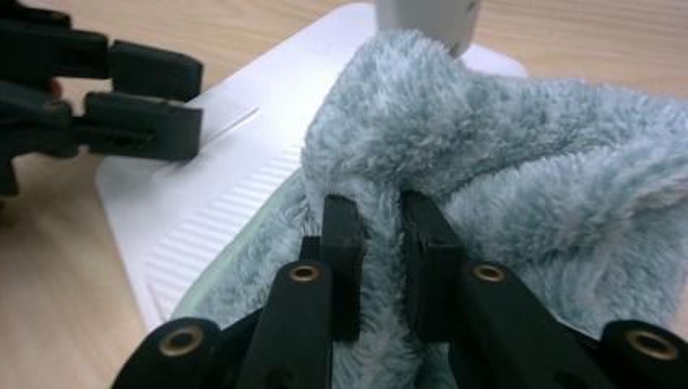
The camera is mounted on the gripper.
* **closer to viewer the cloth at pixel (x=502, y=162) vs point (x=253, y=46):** The cloth at pixel (x=502, y=162)
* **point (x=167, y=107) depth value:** 13 cm
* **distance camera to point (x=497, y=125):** 8 cm
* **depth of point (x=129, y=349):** 13 cm
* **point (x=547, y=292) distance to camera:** 8 cm
